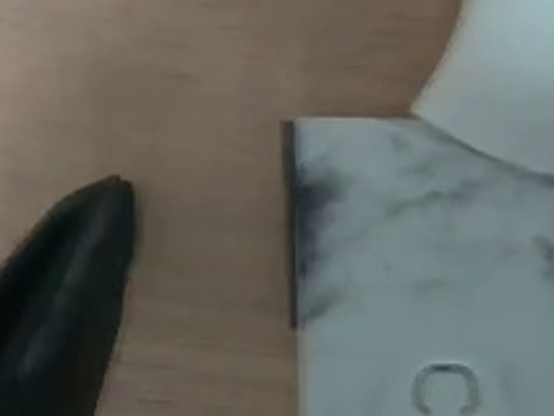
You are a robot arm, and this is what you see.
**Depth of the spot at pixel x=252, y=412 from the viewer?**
5.8 inches

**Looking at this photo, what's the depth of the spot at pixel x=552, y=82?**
5.0 inches

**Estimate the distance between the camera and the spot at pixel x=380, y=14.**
5.7 inches

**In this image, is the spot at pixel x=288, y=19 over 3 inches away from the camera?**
Yes

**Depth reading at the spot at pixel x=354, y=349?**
5.0 inches

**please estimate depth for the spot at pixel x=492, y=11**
5.0 inches

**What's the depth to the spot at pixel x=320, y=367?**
5.0 inches

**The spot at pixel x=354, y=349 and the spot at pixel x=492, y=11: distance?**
2.2 inches

